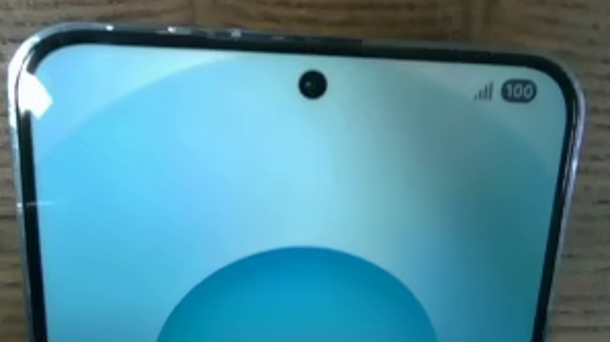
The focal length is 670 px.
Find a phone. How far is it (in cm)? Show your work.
Location: (295, 191)
Opposite edges: (29, 318), (545, 318)
Apparent size = 545 − 29 = 516 px
Actual size ≈ 7.0 cm
Depth = focal length × actual size / apparent size = 670 × 7.0 / 516 = 9.1 cm
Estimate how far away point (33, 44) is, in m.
0.079
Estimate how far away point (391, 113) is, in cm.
8.2
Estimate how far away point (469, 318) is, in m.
0.093
